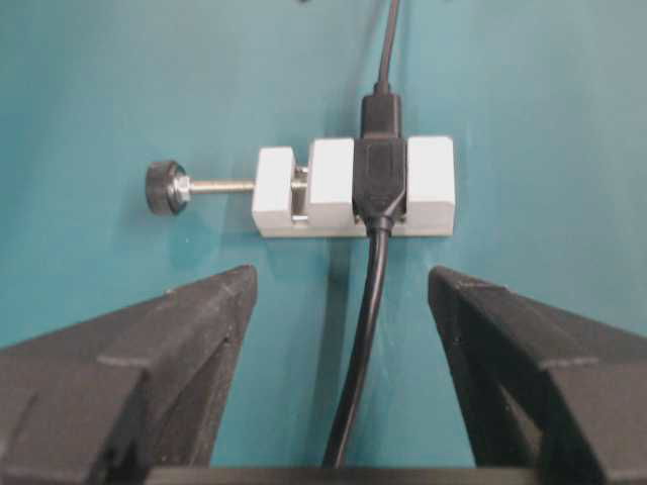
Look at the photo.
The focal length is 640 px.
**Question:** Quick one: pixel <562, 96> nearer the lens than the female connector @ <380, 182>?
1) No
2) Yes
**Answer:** 1

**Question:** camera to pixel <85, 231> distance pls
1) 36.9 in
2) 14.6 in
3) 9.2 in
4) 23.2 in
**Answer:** 3

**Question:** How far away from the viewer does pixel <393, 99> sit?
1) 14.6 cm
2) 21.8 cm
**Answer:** 2

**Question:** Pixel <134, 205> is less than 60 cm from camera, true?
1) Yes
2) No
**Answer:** 1

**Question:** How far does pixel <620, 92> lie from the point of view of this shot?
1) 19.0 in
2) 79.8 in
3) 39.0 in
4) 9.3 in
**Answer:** 4

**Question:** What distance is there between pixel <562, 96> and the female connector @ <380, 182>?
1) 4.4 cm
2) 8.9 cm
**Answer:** 2

